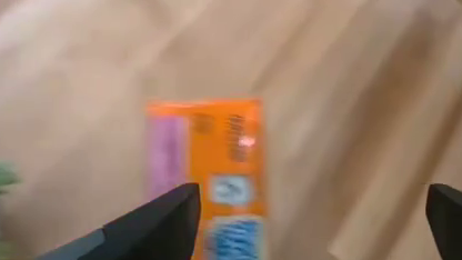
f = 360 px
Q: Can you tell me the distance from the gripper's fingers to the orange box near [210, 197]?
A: Distance is 38 mm.
